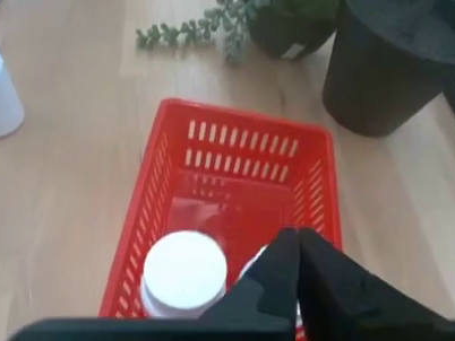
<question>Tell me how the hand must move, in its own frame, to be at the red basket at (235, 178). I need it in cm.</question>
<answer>2.9 cm to the left, 3.1 cm down, 16.7 cm forward</answer>
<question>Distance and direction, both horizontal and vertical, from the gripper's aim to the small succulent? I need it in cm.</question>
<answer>4.0 cm to the left, 9.0 cm up</answer>
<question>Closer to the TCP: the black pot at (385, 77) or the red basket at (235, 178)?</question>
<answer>The red basket</answer>
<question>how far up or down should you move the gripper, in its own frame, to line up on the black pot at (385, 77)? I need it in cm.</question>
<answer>4.1 cm up</answer>
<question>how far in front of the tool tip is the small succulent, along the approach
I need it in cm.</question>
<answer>28.9 cm</answer>
